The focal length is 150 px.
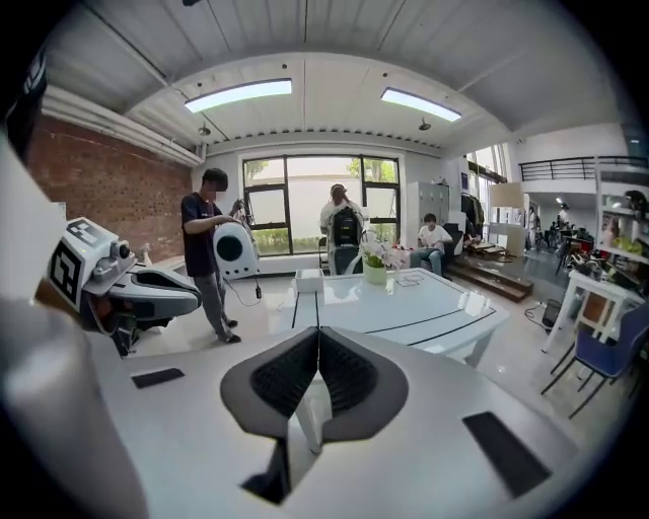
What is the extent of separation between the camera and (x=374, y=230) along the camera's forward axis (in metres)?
3.471

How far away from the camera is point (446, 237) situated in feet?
6.805

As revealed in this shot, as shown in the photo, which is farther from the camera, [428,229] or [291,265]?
[291,265]

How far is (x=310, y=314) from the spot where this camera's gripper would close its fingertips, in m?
0.426

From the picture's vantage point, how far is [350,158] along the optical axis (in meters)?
3.086

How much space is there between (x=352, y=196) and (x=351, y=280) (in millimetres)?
2928

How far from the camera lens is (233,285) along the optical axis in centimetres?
279.7

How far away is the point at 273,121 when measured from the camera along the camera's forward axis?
81.17 inches

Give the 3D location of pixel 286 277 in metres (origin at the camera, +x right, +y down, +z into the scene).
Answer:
(-0.741, 0.486, 3.184)

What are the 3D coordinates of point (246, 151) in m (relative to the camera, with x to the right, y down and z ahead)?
(-1.512, -2.094, 2.590)

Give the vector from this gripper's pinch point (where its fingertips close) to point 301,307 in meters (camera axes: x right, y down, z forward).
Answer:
(-0.066, 0.146, 0.444)

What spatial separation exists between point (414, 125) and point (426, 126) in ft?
2.589

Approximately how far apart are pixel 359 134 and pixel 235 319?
3883 mm

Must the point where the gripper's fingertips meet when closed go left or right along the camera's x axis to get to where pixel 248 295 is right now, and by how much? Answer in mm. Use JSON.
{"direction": "left", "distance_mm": 1204}

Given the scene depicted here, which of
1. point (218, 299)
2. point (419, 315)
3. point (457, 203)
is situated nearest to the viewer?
point (419, 315)

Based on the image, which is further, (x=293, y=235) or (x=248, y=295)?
(x=293, y=235)

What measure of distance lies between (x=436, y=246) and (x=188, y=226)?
3125 mm

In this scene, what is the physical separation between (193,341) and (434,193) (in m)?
4.631

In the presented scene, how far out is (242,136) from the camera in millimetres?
2362

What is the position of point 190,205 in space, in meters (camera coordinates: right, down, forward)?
(-0.907, -0.340, 0.841)

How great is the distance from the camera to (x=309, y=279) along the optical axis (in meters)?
0.657

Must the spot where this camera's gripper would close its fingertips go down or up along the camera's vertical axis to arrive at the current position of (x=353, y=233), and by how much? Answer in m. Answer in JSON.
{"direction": "up", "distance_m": 0.276}

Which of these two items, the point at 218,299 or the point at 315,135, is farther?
the point at 315,135

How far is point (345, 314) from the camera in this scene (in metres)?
0.489

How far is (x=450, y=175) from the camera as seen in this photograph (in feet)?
10.026

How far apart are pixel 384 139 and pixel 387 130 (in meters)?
0.254

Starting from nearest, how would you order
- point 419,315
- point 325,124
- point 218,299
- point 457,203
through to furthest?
point 419,315, point 218,299, point 325,124, point 457,203
